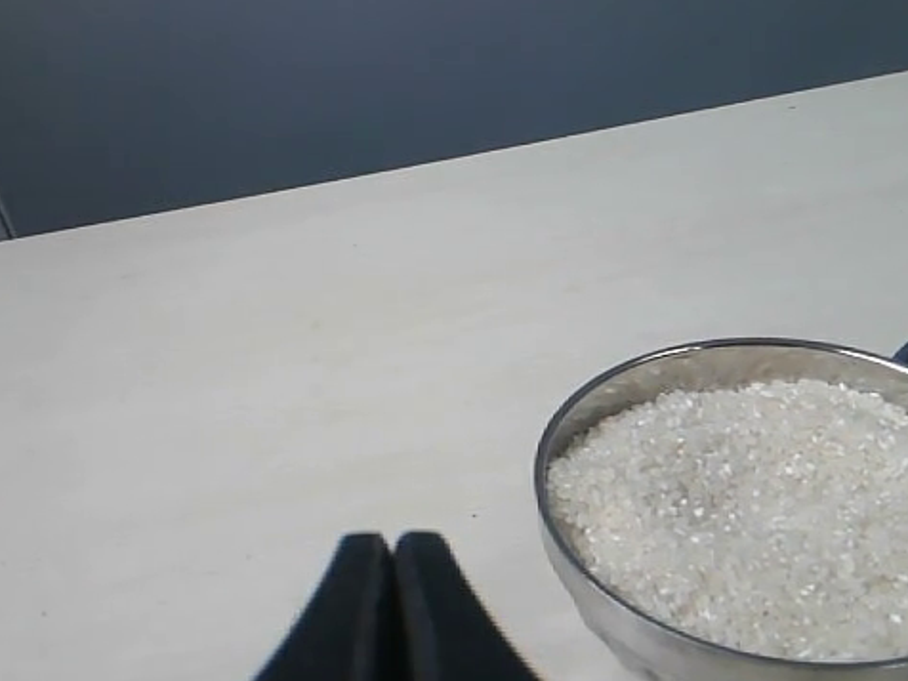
How far is the bowl at pixel <691, 674> from where the picture was taken?
Measured from the camera, the bowl at pixel <691, 674> is 239 mm away.

Tell me which way, left or right, the TCP should go for the bowl at pixel <691, 674>.
Relative to the end effector, the bowl at pixel <691, 674> falls on the right.

